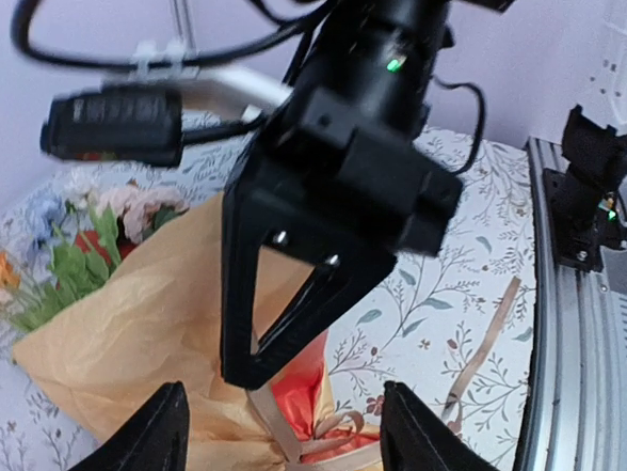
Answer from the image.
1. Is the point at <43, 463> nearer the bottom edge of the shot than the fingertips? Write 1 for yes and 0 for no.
1
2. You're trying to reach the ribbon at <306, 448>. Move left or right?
Right
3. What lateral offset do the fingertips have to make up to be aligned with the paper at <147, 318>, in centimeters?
9.2 cm left
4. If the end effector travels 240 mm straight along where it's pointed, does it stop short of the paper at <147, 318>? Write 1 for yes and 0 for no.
0
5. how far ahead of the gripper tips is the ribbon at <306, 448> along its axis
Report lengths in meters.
0.048 m
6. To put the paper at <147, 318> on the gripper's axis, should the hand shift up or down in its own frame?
Down
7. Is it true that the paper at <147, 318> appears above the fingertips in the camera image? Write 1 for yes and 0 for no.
1
